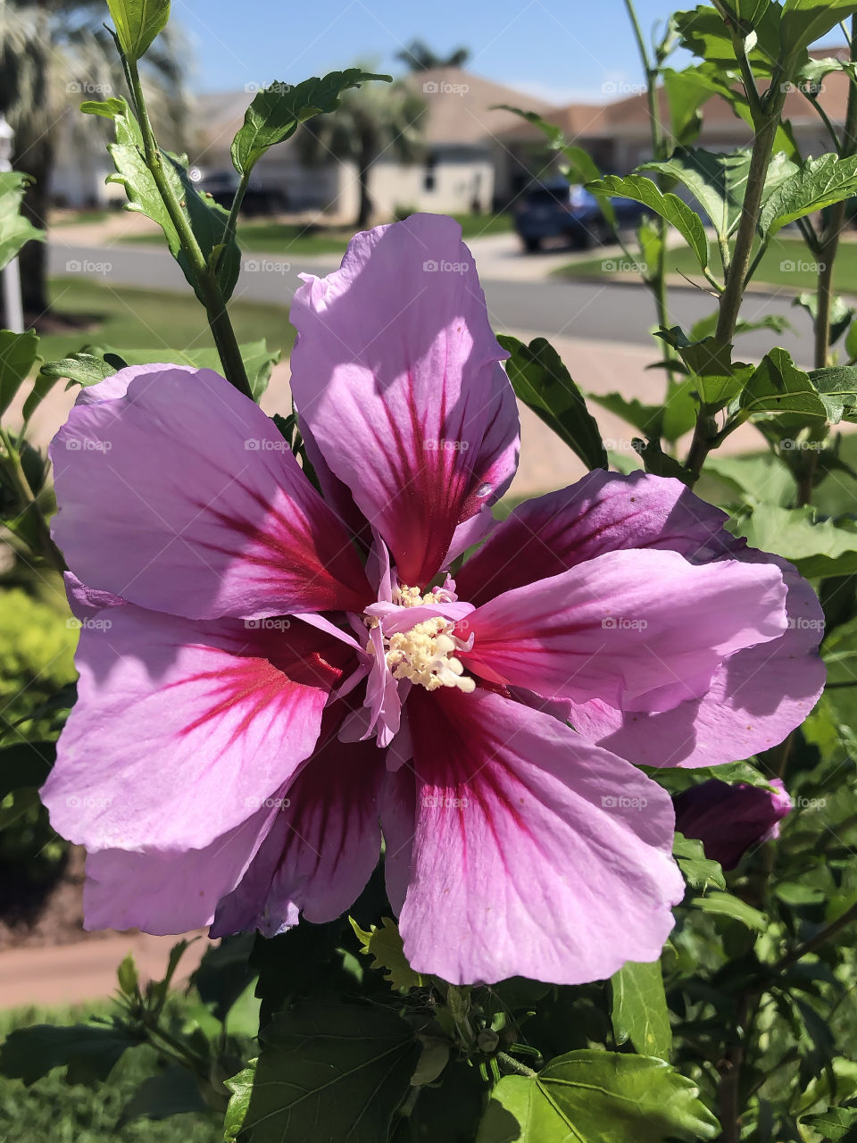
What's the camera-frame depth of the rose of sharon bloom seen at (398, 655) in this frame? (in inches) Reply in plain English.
It's 8.0 inches away.
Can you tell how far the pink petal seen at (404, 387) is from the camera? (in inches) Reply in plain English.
About 8.1 inches.
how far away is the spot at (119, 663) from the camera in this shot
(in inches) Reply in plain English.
7.9 inches or so.
